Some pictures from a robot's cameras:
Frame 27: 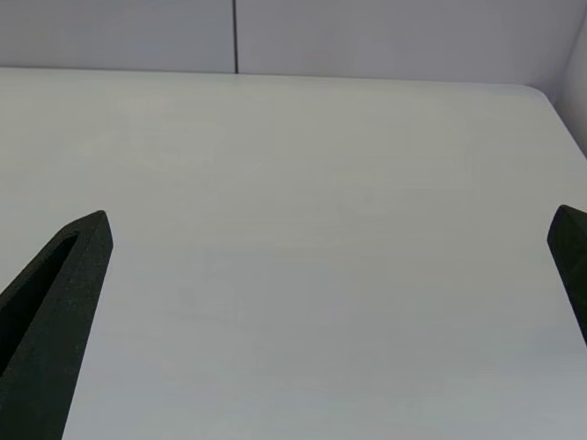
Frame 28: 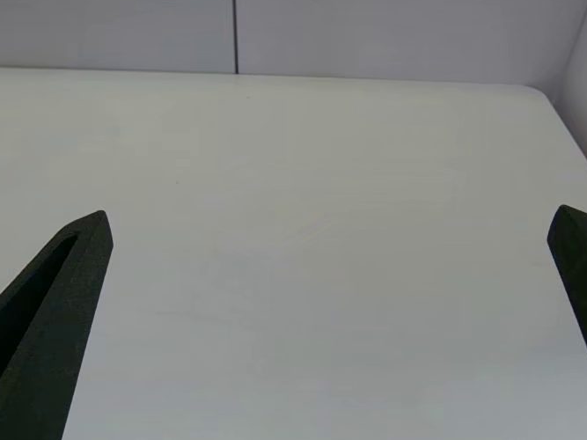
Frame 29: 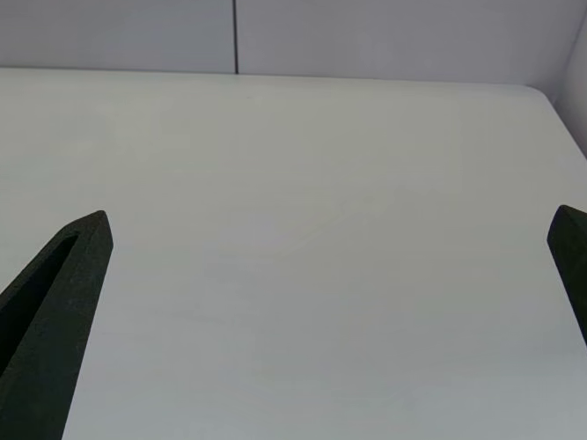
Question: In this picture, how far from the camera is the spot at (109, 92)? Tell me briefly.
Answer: Roughly 65.5cm.

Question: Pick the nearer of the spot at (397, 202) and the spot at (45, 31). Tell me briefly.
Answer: The spot at (397, 202).

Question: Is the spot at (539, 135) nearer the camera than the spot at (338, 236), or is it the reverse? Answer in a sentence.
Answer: The spot at (338, 236) sits closer.

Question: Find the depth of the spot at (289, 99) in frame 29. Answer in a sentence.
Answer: It's about 64.9cm away.

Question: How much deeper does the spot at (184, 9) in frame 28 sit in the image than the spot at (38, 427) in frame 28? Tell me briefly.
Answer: 55.9cm farther.

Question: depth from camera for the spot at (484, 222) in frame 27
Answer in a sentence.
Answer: The spot at (484, 222) in frame 27 sits about 48.1cm away.

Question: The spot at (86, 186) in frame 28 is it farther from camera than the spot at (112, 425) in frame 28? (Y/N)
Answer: Y

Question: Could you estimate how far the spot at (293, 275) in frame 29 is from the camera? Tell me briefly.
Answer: 42.5cm.

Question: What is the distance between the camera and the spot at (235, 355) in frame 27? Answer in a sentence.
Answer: It's roughly 36.5cm from the lens.

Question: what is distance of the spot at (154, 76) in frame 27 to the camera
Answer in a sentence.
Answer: The camera is 69.2cm from the spot at (154, 76) in frame 27.

